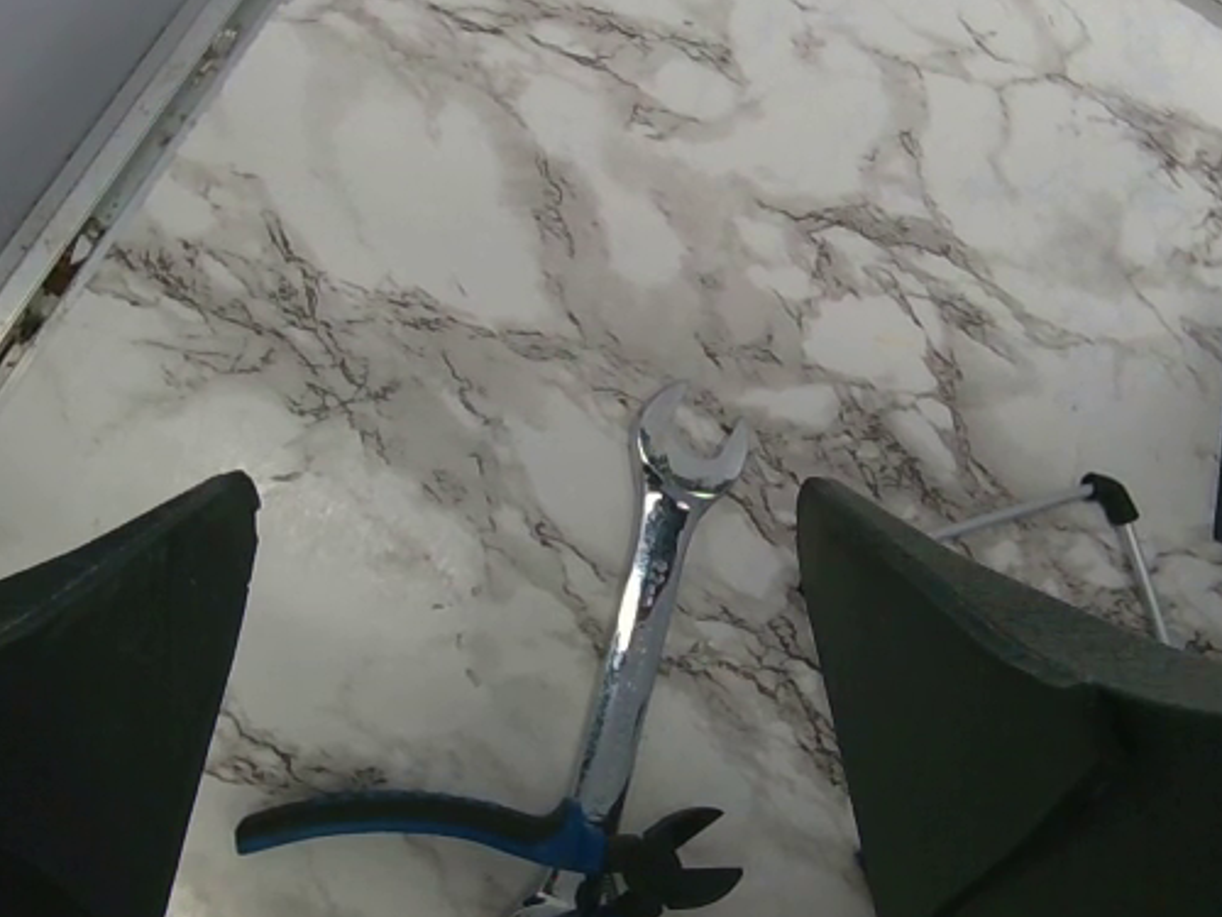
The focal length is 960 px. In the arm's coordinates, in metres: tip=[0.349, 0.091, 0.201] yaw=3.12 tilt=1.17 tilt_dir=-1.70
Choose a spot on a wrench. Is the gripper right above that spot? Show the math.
Wrench: pixel (683, 482)
Spot straight below the gripper: (413, 586)
Error right in the picture ≈ 0.095 m
Error up in the picture ≈ 0.038 m
Picture right, in the arm's axes = (cos(yaw), sin(yaw)) = (cos(3.12), sin(3.12)) = (-1.000, 0.022)
Picture up, in the arm's axes = (-sin(yaw), cos(yaw)) = (-0.022, -1.000)
Move = error right * picture right + error up * picture up = 0.095 * (-1.000, 0.022) + 0.038 * (-0.022, -1.000) = (-0.096, -0.036) m
Target = tip + move = (0.349, 0.091) + (-0.096, -0.036) = (0.253, 0.055) m
Length of the move = sqrt((-0.096)^2 + (-0.036)^2) = 0.103 m
Lined up (within 0.02 m)? 0.103 >= 0.02, so no
